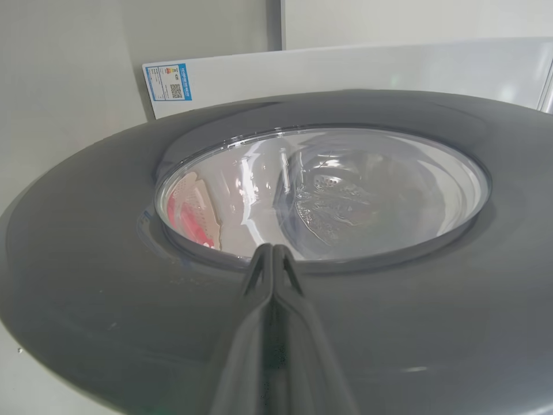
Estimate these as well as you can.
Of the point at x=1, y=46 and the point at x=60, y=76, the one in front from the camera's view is the point at x=1, y=46.
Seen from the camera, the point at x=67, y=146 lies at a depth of 0.44 metres.
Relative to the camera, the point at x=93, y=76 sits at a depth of 0.47 metres.
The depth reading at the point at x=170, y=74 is 0.54 metres.
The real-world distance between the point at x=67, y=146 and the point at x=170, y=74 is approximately 0.23 metres.
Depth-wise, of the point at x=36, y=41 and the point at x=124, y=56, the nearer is the point at x=36, y=41.
